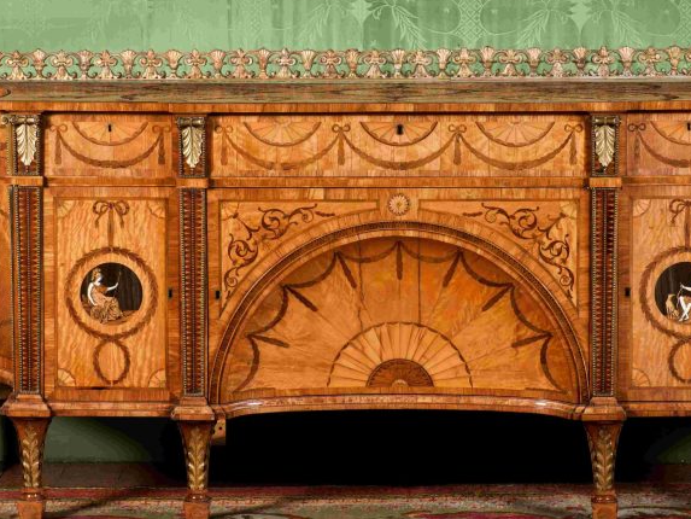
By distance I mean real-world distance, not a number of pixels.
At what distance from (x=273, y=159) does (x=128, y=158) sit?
0.38m

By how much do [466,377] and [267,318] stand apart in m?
0.56

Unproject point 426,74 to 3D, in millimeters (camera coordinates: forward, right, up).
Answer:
(4782, 245, 561)

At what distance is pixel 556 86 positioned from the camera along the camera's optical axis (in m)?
4.64

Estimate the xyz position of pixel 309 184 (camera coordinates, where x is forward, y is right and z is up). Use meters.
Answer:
(4.06, -0.09, 0.19)

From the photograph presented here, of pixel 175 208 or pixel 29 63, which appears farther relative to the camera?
pixel 29 63

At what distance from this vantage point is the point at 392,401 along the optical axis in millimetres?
4184

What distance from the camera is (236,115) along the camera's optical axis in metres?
4.05

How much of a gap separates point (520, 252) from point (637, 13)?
1.09 m

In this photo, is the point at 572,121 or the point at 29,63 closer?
the point at 572,121

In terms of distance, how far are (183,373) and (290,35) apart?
121 cm

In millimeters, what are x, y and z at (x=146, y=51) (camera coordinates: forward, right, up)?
(4832, -605, 633)

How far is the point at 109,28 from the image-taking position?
15.9ft

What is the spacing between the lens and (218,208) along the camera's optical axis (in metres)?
4.09

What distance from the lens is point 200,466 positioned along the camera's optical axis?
4169mm

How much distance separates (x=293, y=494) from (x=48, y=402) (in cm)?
77

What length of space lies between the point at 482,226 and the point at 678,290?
54 cm

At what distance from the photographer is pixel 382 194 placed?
4063 mm

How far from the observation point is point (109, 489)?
459cm

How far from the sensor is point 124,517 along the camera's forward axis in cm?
431
